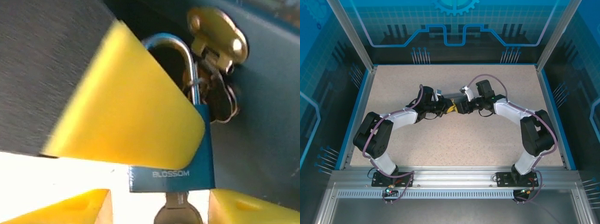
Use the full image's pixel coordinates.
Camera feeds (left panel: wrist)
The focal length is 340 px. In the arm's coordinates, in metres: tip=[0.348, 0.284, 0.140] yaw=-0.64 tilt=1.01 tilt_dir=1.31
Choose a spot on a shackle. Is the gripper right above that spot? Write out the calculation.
Shackle: at (180, 45)
Going straight down, the gripper lands at: (166, 206)
Gap right in the picture ≈ 0.010 m
Gap up in the picture ≈ 0.046 m
Picture right, in the arm's axes = (cos(yaw), sin(yaw)) = (cos(-0.64), sin(-0.64)) = (0.802, -0.597)
Picture up, in the arm's axes = (-sin(yaw), cos(yaw)) = (0.597, 0.802)
Move = gap right · picture right + gap up · picture up = 0.010 · (0.802, -0.597) + 0.046 · (0.597, 0.802) = (0.035, 0.031) m
Target = tip + move = (0.348, 0.284) + (0.035, 0.031) = (0.383, 0.315) m
Distance to move = √(0.035² + 0.031²) = 0.047 m
Lined up (within 0.02 m)? 0.047 ≥ 0.02, so no
